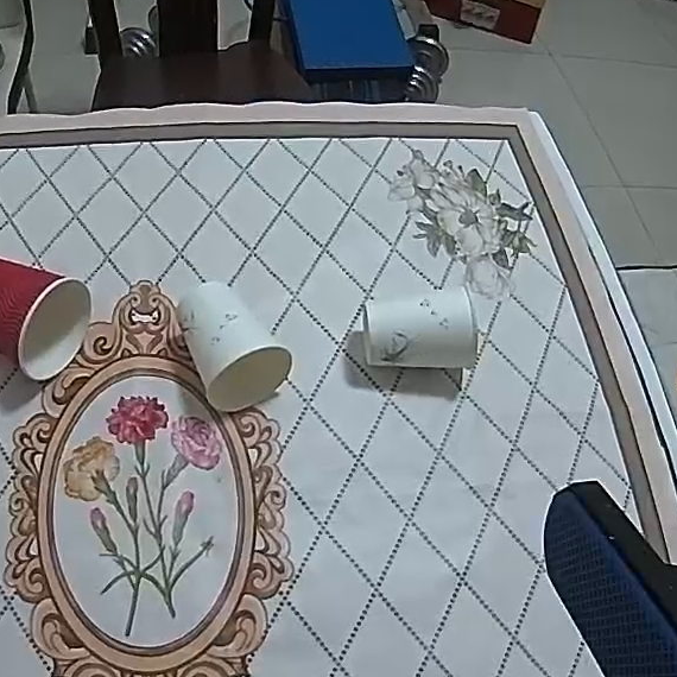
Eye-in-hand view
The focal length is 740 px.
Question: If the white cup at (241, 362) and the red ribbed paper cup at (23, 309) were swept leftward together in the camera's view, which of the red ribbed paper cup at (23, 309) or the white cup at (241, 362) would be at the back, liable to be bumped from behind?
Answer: the white cup

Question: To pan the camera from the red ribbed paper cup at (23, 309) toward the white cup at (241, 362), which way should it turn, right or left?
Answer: right

